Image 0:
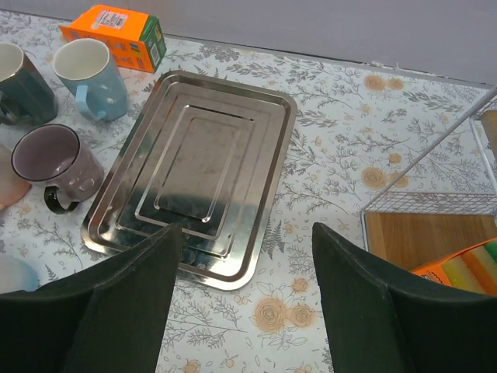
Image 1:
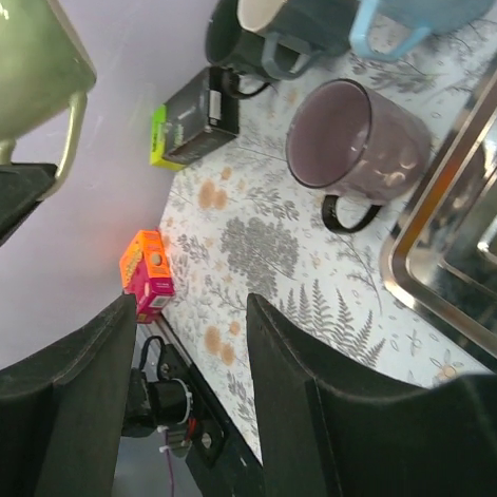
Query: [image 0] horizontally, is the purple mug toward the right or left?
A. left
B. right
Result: A
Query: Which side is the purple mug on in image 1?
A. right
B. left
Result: A
